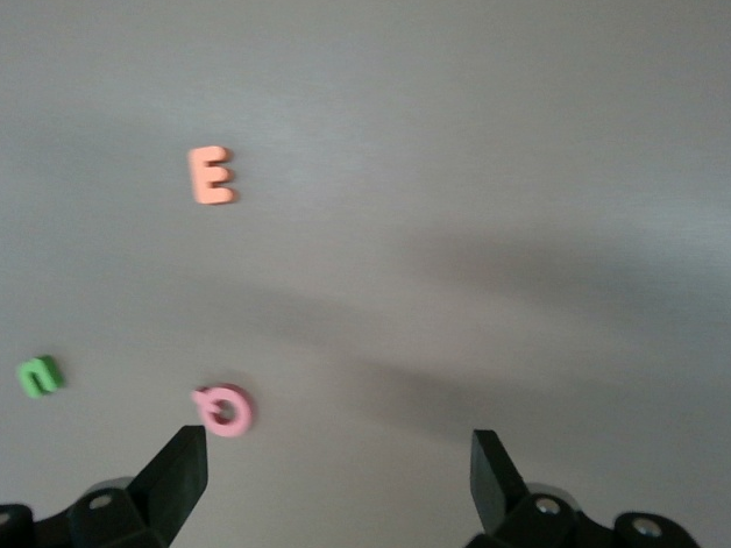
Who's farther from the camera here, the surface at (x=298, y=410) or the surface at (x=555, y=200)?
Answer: The surface at (x=298, y=410).
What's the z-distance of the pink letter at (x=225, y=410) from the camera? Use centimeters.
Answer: About 28.5 centimeters.
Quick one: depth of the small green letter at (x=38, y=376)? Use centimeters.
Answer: About 30.5 centimeters.
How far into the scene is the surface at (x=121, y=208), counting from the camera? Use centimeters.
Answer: About 27.8 centimeters.
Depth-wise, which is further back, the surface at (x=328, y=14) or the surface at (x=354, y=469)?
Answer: The surface at (x=354, y=469).
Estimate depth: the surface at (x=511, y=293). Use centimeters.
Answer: About 24.5 centimeters.
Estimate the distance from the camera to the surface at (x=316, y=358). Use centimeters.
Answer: About 27.1 centimeters.
